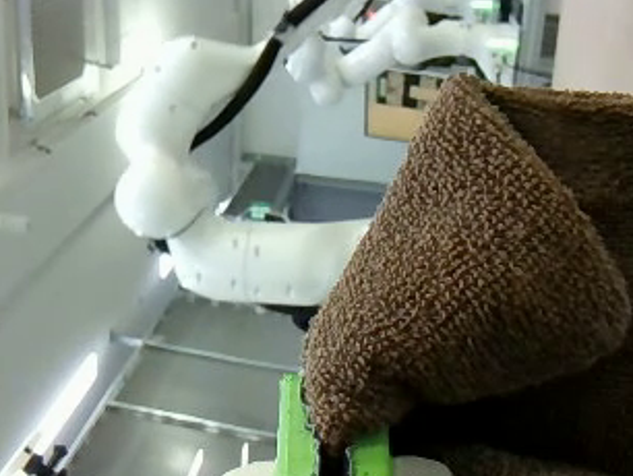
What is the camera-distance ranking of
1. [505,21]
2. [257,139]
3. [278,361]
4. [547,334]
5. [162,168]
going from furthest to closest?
[257,139], [278,361], [505,21], [162,168], [547,334]

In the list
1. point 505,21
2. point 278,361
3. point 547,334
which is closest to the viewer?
point 547,334

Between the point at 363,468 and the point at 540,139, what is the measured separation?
63 millimetres

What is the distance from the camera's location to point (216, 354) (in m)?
4.50

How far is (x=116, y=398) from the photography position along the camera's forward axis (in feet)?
13.38

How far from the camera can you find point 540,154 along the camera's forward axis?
5.06 inches

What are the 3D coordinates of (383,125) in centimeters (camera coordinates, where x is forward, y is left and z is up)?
(337.7, -31.1, 50.2)

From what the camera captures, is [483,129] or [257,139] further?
[257,139]

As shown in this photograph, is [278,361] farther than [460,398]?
Yes

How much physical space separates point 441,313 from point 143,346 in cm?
449.1

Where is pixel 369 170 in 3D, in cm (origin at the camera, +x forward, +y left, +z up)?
(601.7, -43.0, 53.0)

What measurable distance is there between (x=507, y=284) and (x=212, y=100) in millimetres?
878

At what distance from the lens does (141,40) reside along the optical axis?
4033 mm

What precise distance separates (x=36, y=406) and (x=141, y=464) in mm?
678

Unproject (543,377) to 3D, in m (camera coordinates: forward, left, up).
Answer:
(0.119, -0.038, -0.023)

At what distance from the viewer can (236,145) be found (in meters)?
6.20

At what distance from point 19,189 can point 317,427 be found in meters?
3.09

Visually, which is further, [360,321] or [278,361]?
[278,361]

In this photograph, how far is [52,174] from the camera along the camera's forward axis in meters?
3.24

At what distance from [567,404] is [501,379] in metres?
0.03

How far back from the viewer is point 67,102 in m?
3.26

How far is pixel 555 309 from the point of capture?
0.366 ft

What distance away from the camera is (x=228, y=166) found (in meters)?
6.10
